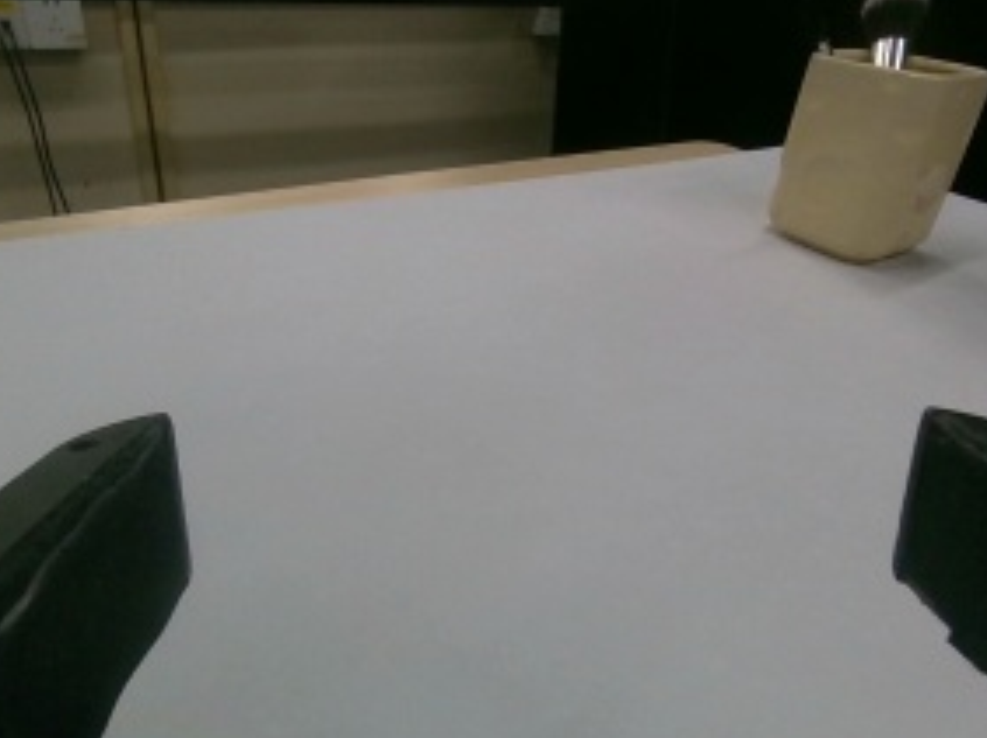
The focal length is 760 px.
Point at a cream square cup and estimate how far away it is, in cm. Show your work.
Position in the image: (876, 152)
Opposite edges: (843, 260), (900, 72)
Size in the image = √((900 − 843)² + (260 − 72)²) = 196 px
Actual size ≈ 10.5 cm
Distance from the camera = focal length × actual size ÷ size in the image = 760 × 10.5 ÷ 196 = 40.7 cm
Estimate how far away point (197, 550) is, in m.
0.223
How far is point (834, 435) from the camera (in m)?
0.299
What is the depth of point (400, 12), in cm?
160.6
